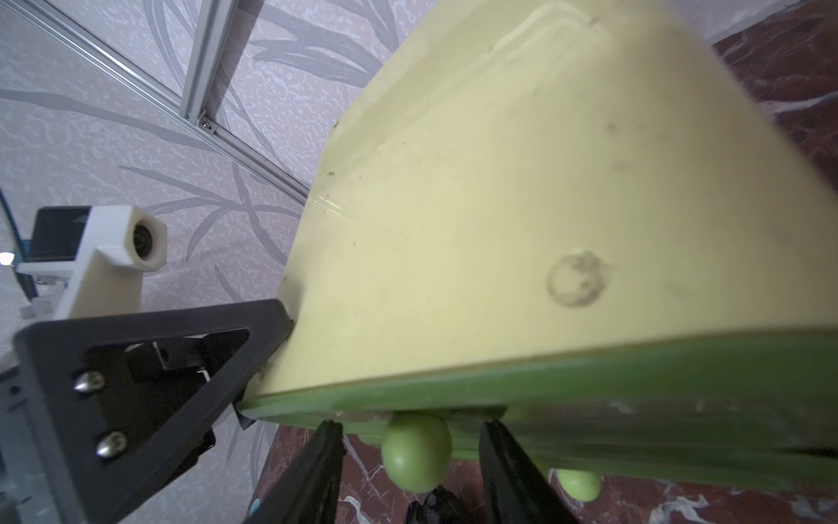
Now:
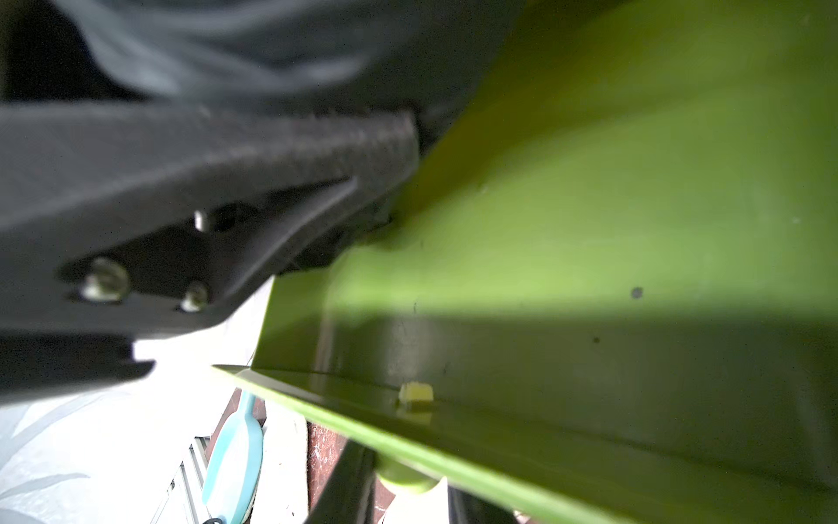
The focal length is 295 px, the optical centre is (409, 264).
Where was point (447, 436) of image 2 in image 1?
moved
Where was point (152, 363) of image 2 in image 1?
moved
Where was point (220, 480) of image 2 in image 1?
out of view
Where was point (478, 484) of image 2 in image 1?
moved
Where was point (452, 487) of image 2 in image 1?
moved
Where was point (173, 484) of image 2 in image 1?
out of view
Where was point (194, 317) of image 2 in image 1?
moved
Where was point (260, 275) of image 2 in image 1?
moved
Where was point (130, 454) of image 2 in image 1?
out of view
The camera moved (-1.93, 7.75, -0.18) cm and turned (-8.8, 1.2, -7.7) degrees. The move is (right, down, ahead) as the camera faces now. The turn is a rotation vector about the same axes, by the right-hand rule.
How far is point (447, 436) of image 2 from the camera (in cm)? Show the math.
Same point in image 1: it moved, so can't triangulate
Estimated depth ≈ 7.1 cm
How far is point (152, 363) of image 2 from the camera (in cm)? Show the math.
Same point in image 1: it moved, so can't triangulate
Estimated depth ≈ 8.3 cm
